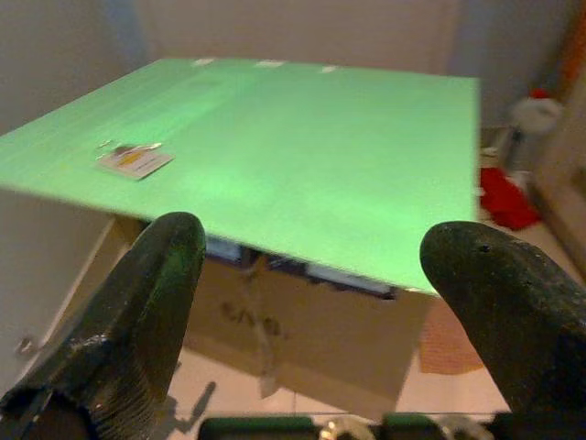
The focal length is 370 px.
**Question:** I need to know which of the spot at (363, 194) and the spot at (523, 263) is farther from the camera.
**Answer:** The spot at (363, 194).

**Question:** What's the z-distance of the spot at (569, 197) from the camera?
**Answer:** 0.858 m.

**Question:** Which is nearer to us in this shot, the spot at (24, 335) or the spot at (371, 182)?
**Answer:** The spot at (371, 182).

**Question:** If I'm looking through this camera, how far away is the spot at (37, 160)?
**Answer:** 0.433 m.

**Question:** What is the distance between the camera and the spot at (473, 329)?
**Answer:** 0.084 m.

